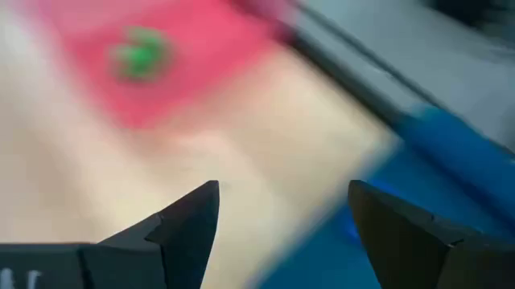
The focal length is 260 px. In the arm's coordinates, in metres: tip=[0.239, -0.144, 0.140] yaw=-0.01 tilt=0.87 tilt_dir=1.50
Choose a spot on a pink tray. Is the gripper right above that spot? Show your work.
Pink tray: pixel (219, 37)
Spot straight below the gripper: (257, 243)
Offset right in the image ≈ -0.055 m
Offset up in the image ≈ 0.260 m
Image right, in the arm's axes = (cos(yaw), sin(yaw)) = (cos(-0.01), sin(-0.01)) = (1.000, -0.010)
Image up, in the arm's axes = (-sin(yaw), cos(yaw)) = (0.010, 1.000)
Move = offset right · image right + offset up · image up = -0.055 · (1.000, -0.010) + 0.260 · (0.010, 1.000) = (-0.052, 0.261) m
Goal = tip + move = (0.239, -0.144) + (-0.052, 0.261) = (0.187, 0.117) m
Distance to move = √((-0.052)² + 0.261²) = 0.266 m
Lined up (within 0.02 m)? 0.266 ≥ 0.02, so no
